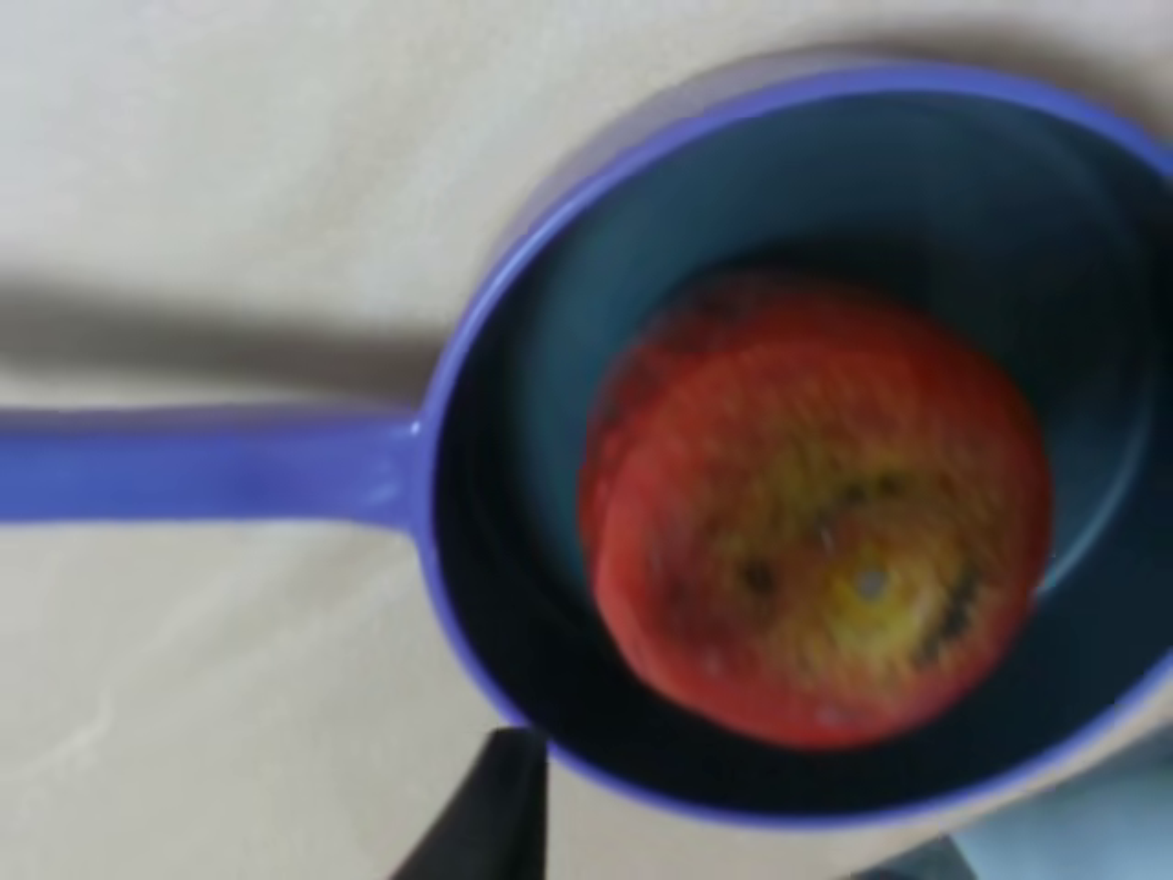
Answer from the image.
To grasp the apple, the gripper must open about 7cm.
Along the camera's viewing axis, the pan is 16cm out.
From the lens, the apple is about 15cm away.
